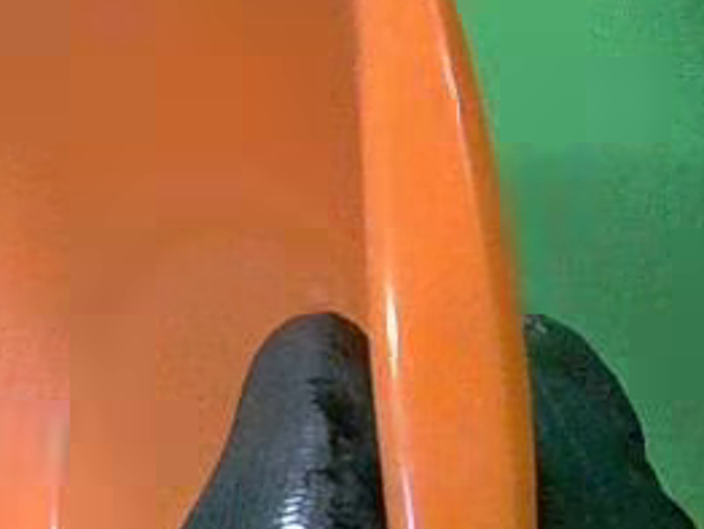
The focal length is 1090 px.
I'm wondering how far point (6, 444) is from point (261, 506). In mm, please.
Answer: 156 millimeters
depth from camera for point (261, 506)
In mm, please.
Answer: 65 millimeters
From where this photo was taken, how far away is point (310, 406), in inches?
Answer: 2.8 inches
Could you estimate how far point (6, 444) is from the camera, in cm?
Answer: 20.7 centimeters
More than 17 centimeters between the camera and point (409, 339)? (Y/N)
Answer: N
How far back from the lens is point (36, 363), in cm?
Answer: 20.3 centimeters
